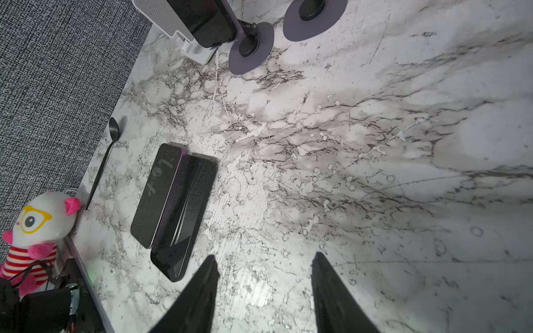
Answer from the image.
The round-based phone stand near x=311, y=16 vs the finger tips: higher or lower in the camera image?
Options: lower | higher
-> higher
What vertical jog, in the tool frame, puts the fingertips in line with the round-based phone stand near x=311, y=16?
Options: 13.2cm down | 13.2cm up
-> 13.2cm up
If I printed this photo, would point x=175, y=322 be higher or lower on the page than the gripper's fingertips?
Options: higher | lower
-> lower
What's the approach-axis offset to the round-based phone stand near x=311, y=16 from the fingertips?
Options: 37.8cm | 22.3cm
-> 22.3cm
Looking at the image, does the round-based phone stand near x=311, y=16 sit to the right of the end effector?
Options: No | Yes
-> Yes
